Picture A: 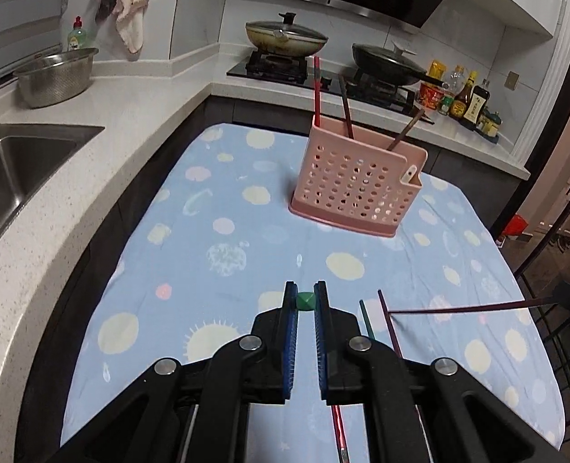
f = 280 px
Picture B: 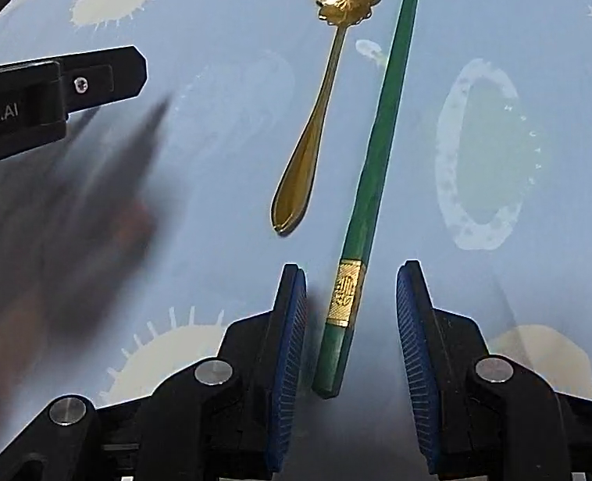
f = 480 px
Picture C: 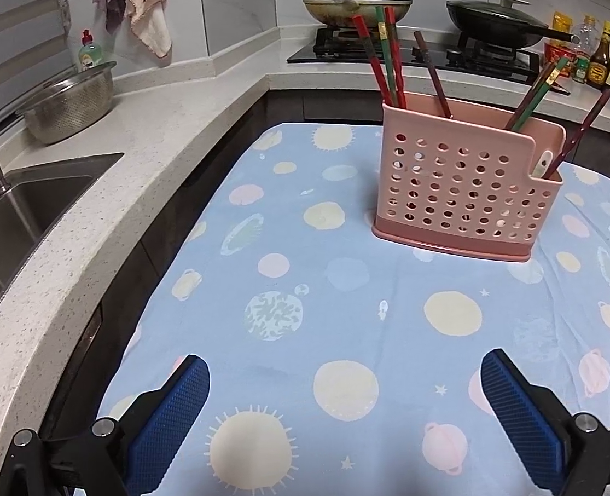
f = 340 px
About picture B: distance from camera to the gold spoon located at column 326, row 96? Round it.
Around 0.17 meters

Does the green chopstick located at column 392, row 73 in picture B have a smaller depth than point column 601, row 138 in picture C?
Yes

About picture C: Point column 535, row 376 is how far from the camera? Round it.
Around 0.22 meters

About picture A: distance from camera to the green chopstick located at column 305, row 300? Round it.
Around 0.12 meters

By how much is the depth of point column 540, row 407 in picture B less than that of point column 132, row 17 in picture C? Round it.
0.51 meters

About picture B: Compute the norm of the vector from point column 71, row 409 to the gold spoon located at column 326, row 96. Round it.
Around 0.14 meters

